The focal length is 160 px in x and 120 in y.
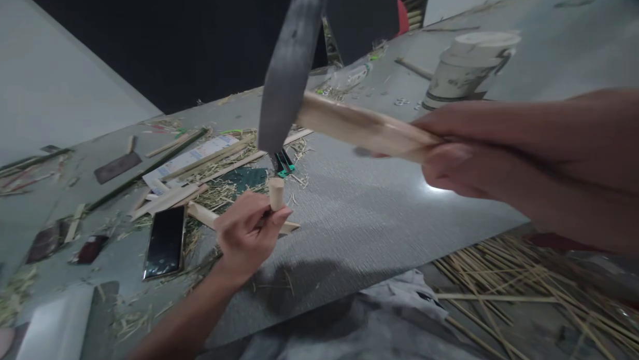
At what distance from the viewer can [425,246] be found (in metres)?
0.27

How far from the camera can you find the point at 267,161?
40.7 cm

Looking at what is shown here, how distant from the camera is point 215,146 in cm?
45.2

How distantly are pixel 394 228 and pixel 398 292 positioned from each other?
0.19 m

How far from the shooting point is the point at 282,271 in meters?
0.26

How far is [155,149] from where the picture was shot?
492 millimetres

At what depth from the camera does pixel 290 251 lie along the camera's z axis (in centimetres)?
27.6

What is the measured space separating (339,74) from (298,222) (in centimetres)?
61.9

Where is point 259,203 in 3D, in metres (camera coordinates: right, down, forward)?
(-0.064, 0.034, 0.167)

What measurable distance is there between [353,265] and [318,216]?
112 mm

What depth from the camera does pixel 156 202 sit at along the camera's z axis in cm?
35.5

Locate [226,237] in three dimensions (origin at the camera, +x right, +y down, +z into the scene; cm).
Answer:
(-9.3, 7.6, 15.4)

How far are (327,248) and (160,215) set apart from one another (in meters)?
0.37

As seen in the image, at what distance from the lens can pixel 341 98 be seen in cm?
54.2

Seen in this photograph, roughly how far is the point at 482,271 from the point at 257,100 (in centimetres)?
149.2

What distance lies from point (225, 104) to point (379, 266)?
805 millimetres

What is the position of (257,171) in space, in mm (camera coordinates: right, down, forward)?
(-154, -29, 392)

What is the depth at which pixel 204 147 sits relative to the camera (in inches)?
18.04
